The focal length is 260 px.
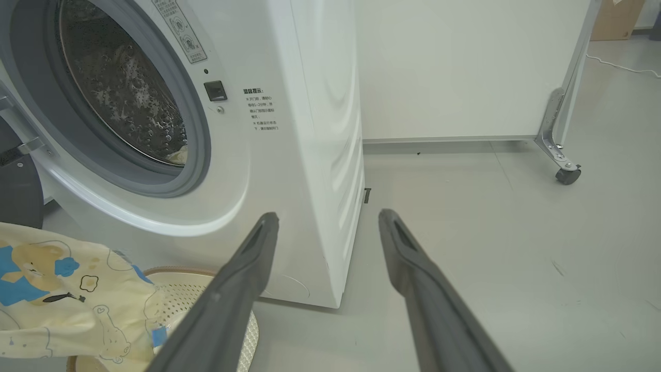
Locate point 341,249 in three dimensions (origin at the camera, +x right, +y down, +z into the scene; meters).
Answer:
(0.026, 0.128, 0.518)

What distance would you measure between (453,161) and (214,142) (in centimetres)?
81.9

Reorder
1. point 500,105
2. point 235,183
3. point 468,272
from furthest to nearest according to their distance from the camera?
point 500,105, point 468,272, point 235,183

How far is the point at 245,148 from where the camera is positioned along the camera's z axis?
319mm

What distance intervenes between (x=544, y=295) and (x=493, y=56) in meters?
0.64

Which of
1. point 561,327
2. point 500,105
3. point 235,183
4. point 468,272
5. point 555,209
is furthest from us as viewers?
point 500,105

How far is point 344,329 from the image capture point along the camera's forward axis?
20.41 inches

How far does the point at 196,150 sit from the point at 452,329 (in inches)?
14.62

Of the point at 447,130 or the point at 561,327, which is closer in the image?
the point at 561,327

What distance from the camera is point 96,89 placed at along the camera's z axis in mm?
466

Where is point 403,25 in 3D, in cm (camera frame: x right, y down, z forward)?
(21.0, -45.5, 71.3)

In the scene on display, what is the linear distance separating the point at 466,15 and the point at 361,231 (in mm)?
655

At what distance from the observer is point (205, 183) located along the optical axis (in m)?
0.40

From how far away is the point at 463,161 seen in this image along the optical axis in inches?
35.48

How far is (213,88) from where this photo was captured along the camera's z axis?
290 millimetres

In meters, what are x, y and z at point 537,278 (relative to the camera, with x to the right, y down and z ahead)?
(0.448, 0.198, 0.536)

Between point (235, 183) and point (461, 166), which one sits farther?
point (461, 166)

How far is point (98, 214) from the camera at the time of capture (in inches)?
19.80

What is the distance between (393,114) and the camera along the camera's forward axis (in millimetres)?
873

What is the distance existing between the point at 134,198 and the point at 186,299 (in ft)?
0.83

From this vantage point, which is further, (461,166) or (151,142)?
(461,166)

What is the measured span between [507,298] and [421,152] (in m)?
0.59

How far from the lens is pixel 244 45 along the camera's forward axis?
9.26 inches
